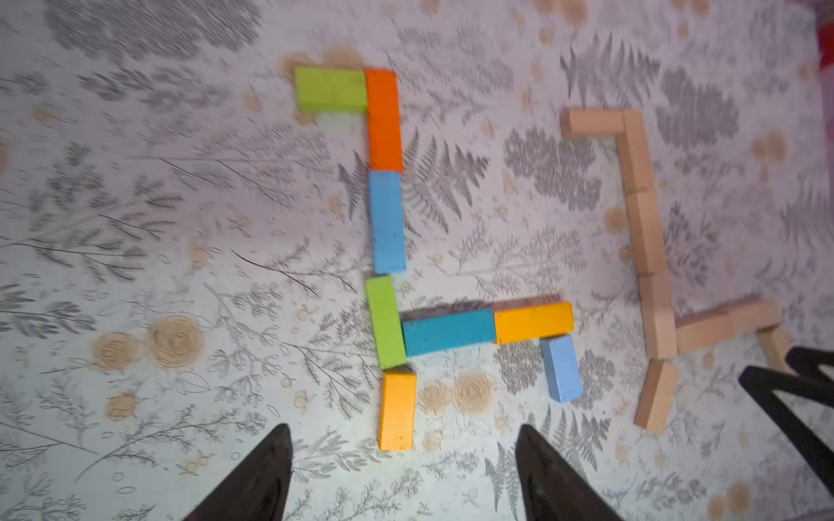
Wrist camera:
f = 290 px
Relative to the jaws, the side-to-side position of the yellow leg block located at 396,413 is 8 millimetres left.
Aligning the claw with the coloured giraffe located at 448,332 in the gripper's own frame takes 39 millimetres right and 77 millimetres down.
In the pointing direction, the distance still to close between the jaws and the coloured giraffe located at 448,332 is 148 millimetres.
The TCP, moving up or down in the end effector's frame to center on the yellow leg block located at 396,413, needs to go 126 millimetres down.
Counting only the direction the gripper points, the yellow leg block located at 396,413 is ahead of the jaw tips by 108 millimetres.
